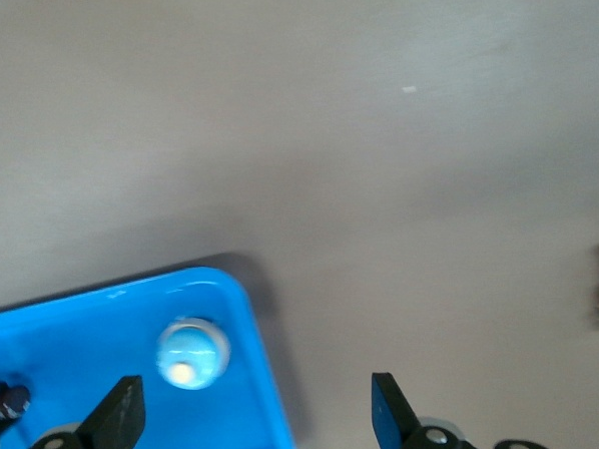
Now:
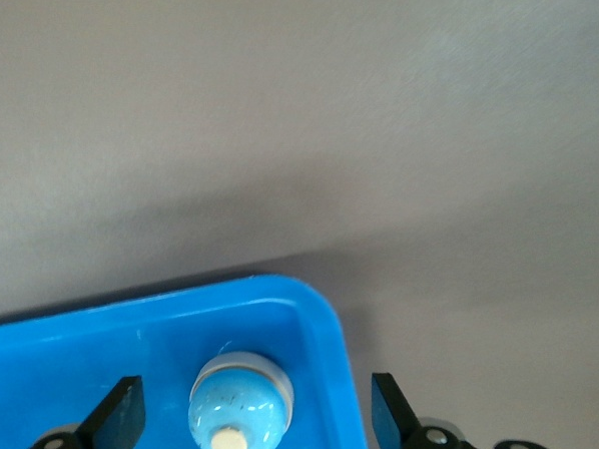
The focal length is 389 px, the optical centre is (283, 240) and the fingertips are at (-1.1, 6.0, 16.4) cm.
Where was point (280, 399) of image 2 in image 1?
[217, 347]
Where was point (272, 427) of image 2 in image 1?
[211, 365]
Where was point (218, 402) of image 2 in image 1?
[176, 348]
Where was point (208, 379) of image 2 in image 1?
[171, 334]
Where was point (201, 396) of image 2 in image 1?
[165, 344]
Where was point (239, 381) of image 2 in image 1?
[189, 335]
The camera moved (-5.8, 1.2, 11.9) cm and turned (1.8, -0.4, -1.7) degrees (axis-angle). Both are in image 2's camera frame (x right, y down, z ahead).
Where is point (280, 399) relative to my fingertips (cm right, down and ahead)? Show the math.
In image 1: (217, 347)
Lens distortion: small
Without the rotation = (217, 347) rotated by (-1.8, 0.4, 1.7) degrees = (216, 358)
Parallax in x = 216 − 280 = -64 px
Pixels from centre = 216 − 283 = -67 px
Depth = (focal length × move right − pixels from centre × move ahead) ÷ parallax = (389 × (-5.8) − (-67) × 11.9) ÷ (-64) = (-2256.2 − (-797.3)) ÷ (-64) = -1458.9 ÷ (-64) = 22.8 cm
Right of the camera = (x − centre x) × depth ÷ focal length = (280 − 283) × 22.8 ÷ 389 = -0.2 cm
Down from the camera = (y − centre y) × depth ÷ focal length = (399 − 240) × 22.8 ÷ 389 = 9.3 cm
Offset = (right, down, depth) − fingertips = (-0.2, 9.3, 22.8) − (-1.1, 6.0, 16.4) = (0.9, 3.3, 6.4) cm
Between the fingers? no
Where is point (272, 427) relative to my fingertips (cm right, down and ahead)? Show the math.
In image 1: (211, 365)
Lens distortion: small
Without the rotation = (211, 365) rotated by (-1.8, 0.4, 1.7) degrees = (209, 376)
Parallax in x = 209 − 272 = -63 px
Pixels from centre = 209 − 283 = -74 px
Depth = (focal length × move right − pixels from centre × move ahead) ÷ parallax = (389 × (-5.8) − (-74) × 11.9) ÷ (-63) = (-2256.2 − (-880.6)) ÷ (-63) = -1375.6 ÷ (-63) = 21.8 cm
Right of the camera = (x − centre x) × depth ÷ focal length = (272 − 283) × 21.8 ÷ 389 = -0.6 cm
Down from the camera = (y − centre y) × depth ÷ focal length = (427 − 240) × 21.8 ÷ 389 = 10.5 cm
Offset = (right, down, depth) − fingertips = (-0.6, 10.5, 21.8) − (-1.1, 6.0, 16.4) = (0.5, 4.5, 5.4) cm
Between the fingers? no
